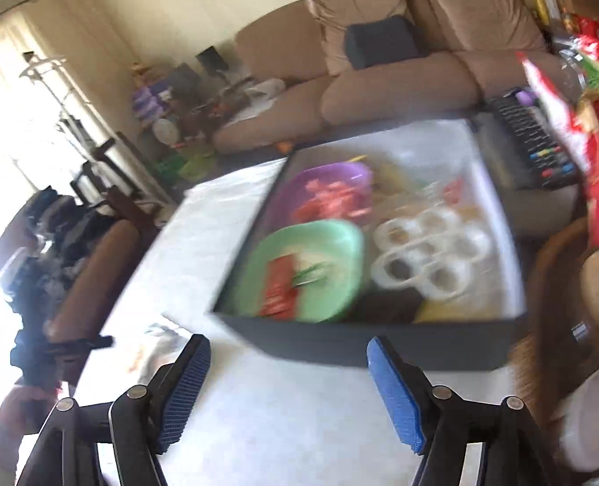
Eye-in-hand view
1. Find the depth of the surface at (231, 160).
The surface at (231, 160) lies at roughly 137.4 cm from the camera.
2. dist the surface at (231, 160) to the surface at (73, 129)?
The direct distance between the surface at (231, 160) and the surface at (73, 129) works out to 97.8 cm.
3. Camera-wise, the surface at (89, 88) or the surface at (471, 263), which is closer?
Between the surface at (89, 88) and the surface at (471, 263), the one that comes first in depth is the surface at (471, 263).
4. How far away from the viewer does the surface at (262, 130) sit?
The surface at (262, 130) is at a depth of 116.5 cm.
